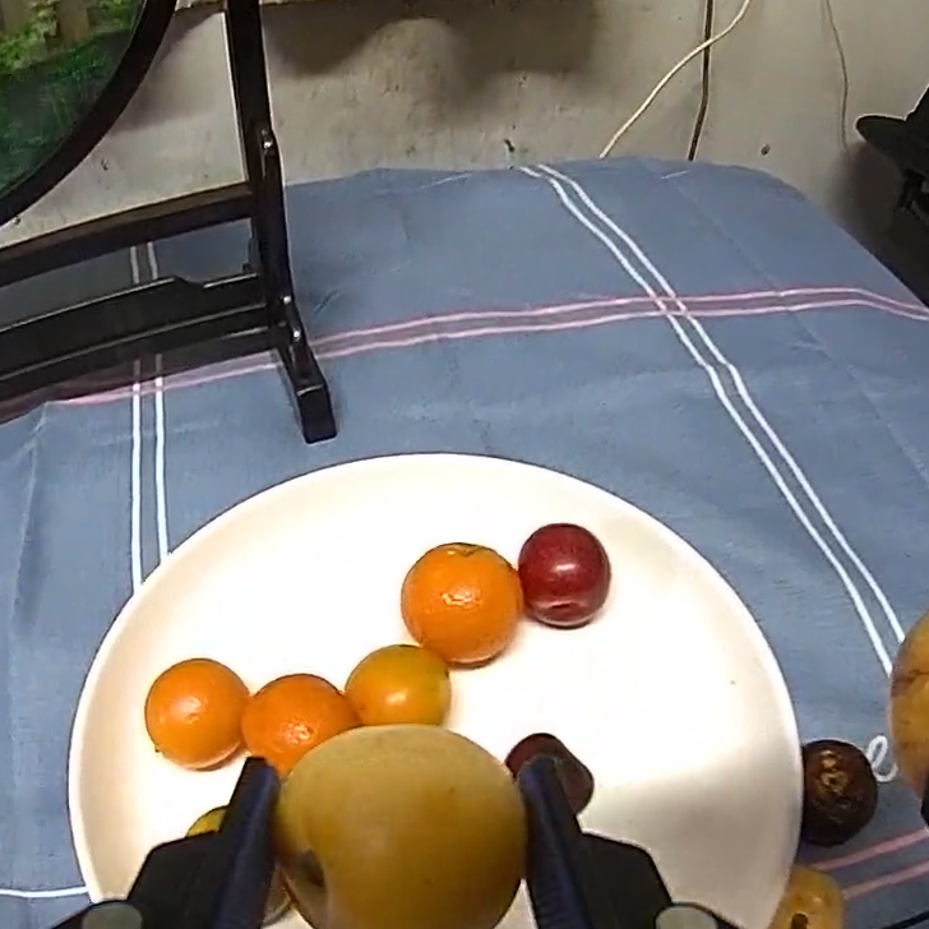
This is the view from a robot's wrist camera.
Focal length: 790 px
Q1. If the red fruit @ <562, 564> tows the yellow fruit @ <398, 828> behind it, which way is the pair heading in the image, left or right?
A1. Right

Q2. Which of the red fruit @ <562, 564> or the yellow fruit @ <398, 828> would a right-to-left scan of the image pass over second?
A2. The yellow fruit

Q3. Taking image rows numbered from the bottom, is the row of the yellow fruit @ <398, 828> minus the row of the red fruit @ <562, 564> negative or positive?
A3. Negative

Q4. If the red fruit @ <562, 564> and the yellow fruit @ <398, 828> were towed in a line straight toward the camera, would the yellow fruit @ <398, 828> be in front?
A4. Yes

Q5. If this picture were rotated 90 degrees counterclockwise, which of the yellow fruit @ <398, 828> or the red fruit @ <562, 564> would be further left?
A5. The red fruit

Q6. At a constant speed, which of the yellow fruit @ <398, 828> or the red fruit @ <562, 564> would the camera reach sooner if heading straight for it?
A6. The yellow fruit

